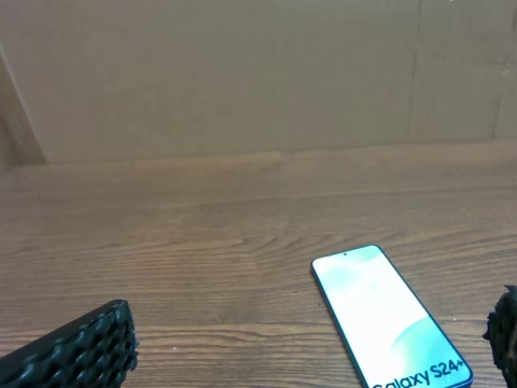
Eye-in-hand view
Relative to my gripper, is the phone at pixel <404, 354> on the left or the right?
right
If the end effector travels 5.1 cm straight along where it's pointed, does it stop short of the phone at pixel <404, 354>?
yes
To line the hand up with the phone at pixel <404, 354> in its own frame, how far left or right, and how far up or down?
right by 7.5 cm; down by 14.6 cm
